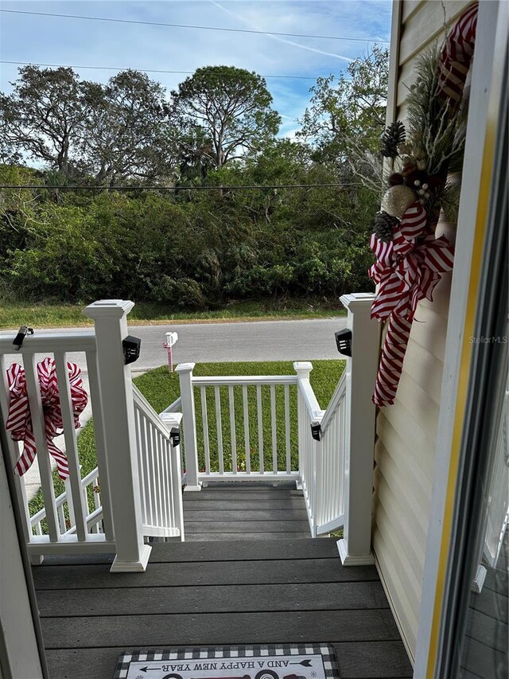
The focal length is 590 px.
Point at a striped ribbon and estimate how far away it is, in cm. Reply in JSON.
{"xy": [404, 290], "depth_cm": 158.4}
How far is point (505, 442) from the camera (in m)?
1.109
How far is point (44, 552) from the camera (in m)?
2.158
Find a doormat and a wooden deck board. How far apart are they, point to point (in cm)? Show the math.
Doormat: at (231, 662), depth ≈ 175.5 cm
Wooden deck board: at (219, 627), depth ≈ 189.1 cm
Gap across the image ≈ 5.7 cm
Depth gap = 189.1 - 175.5 = 13.6 cm
Total distance = √(gap across the image² + depth gap²) = √(5.7² + 13.6²) = 14.7 cm
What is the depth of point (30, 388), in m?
2.010
